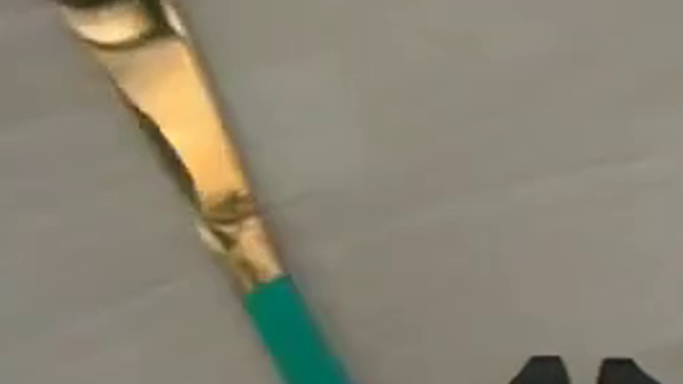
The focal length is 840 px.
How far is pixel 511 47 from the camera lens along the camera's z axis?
159 millimetres

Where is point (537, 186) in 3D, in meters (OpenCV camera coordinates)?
(0.037, -0.001, 0.155)

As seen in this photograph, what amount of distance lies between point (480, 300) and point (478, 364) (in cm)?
1.2

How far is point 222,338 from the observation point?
0.515 feet

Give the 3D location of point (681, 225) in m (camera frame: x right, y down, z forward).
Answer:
(0.065, 0.006, 0.152)

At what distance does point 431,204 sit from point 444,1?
3.9cm

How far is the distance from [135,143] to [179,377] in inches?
1.73

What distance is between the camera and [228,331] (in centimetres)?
15.7

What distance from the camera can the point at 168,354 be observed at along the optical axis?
15.7 cm

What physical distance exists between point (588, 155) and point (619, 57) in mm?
20

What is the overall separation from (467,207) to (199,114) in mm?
53

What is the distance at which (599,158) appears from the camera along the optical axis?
0.15m

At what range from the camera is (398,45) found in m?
0.16

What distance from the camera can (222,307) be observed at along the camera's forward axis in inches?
6.20

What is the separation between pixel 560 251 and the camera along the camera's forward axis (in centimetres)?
15.3

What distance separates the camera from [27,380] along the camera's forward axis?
159 millimetres

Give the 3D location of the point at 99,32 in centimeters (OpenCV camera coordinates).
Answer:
(-4.4, -2.9, 16.5)
